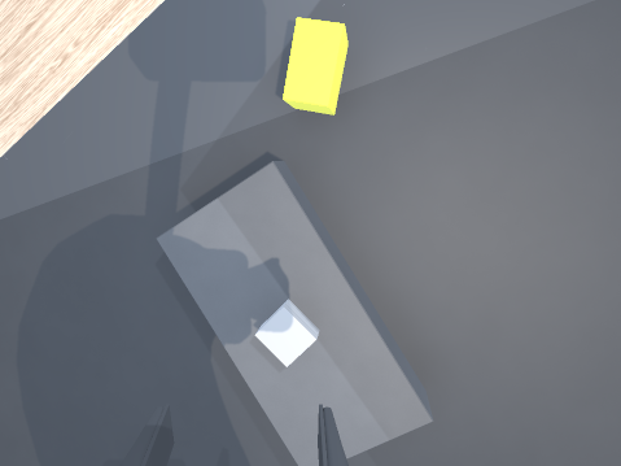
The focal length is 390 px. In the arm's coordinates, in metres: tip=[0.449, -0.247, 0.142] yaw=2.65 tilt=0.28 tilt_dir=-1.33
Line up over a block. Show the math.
Block: pixel (288, 332)
Where the gripper would land: (308, 292)
Gap right in the picture ≈ -0.011 m
Gap up in the picture ≈ -0.024 m
Picture right, in the arm's axes = (cos(yaw), sin(yaw)) = (cos(2.65), sin(2.65)) = (-0.882, 0.472)
Picture up, in the arm's axes = (-sin(yaw), cos(yaw)) = (-0.472, -0.882)
Move = gap right × picture right + gap up × picture up = -0.011 × (-0.882, 0.472) + (-0.024) × (-0.472, -0.882) = (0.021, 0.016) m
New position = tip + move = (0.449, -0.247) + (0.021, 0.016) = (0.470, -0.231) m
Distance to move = √(0.021² + 0.016²) = 0.026 m
Lined up to begin with (within 0.02 m)? 0.026 ≥ 0.02, so no
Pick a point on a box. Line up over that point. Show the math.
Box: pixel (304, 266)
Where the gripper would land: (308, 292)
Gap right in the picture ≈ -0.003 m
Gap up in the picture ≈ 0.019 m
Picture right, in the arm's axes = (cos(yaw), sin(yaw)) = (cos(2.65), sin(2.65)) = (-0.882, 0.472)
Picture up, in the arm's axes = (-sin(yaw), cos(yaw)) = (-0.472, -0.882)
Move = gap right × picture right + gap up × picture up = -0.003 × (-0.882, 0.472) + 0.019 × (-0.472, -0.882) = (-0.006, -0.018) m
New position = tip + move = (0.449, -0.247) + (-0.006, -0.018) = (0.443, -0.265) m
Distance to move = √((-0.006)² + (-0.018)²) = 0.019 m
Lined up to begin with (within 0.02 m)? 0.019 < 0.02, so yes
